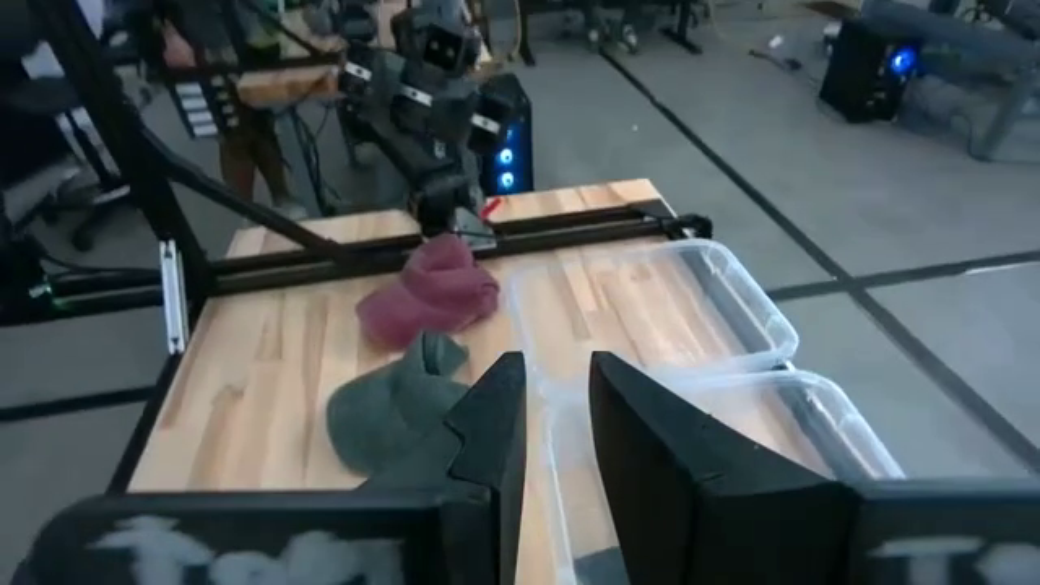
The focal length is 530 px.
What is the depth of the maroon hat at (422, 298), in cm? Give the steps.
Physical size ≈ 10.6 cm
Endpoints: (401, 271), (450, 332)
Apparent size = √((450 − 401)² + (332 − 271)²) = 78 px
Distance = focal length × physical size ÷ apparent size = 530 × 10.6 ÷ 78 = 72.0 cm
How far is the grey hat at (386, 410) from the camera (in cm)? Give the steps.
Physical size ≈ 17.0 cm
Endpoints: (333, 445), (467, 358)
Apparent size = √((467 − 333)² + (445 − 358)²) = 160 px
Distance = focal length × physical size ÷ apparent size = 530 × 17.0 ÷ 160 = 56.3 cm
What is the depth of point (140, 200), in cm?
67.9
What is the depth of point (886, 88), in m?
2.98
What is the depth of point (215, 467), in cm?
57.2
